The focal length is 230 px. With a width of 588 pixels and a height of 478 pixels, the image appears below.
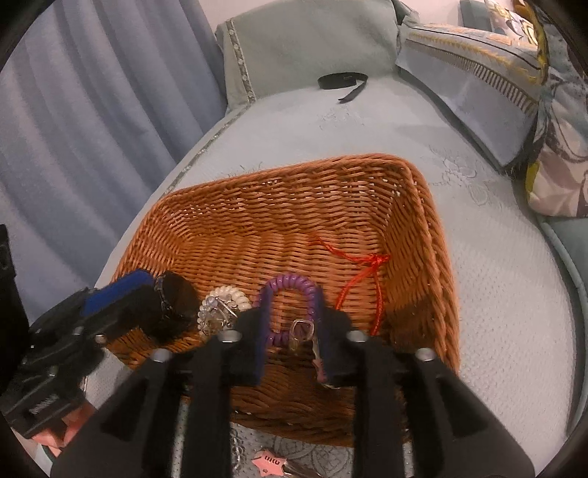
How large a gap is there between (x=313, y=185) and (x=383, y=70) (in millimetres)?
818

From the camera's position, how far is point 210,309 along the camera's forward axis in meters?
0.17

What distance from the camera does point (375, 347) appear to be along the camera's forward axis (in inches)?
2.79

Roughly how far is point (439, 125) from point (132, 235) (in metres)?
0.65

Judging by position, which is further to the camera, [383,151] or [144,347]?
[383,151]

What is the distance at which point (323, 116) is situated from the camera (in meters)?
0.44

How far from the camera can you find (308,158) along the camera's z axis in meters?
0.33

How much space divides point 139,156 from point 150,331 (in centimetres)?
63.2

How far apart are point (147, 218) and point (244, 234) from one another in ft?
0.41

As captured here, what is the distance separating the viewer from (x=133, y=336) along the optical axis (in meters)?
0.15

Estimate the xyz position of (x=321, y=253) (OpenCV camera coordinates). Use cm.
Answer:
(2.4, 1.2, 18.9)

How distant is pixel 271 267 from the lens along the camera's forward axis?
0.635 ft

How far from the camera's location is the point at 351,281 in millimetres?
160

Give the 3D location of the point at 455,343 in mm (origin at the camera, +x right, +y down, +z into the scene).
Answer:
(72, 46, 74)

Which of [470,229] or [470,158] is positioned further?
[470,158]

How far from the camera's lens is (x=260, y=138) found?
0.44 meters

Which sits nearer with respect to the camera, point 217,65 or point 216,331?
point 216,331

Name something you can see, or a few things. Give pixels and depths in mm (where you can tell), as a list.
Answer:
- black strap (344, 83): 635 mm
- purple coil bracelet (289, 284)
- red cord (364, 272)
- brown wicker basket (294, 206): 206 mm
- black band (176, 298)
- pink star charm (268, 462)
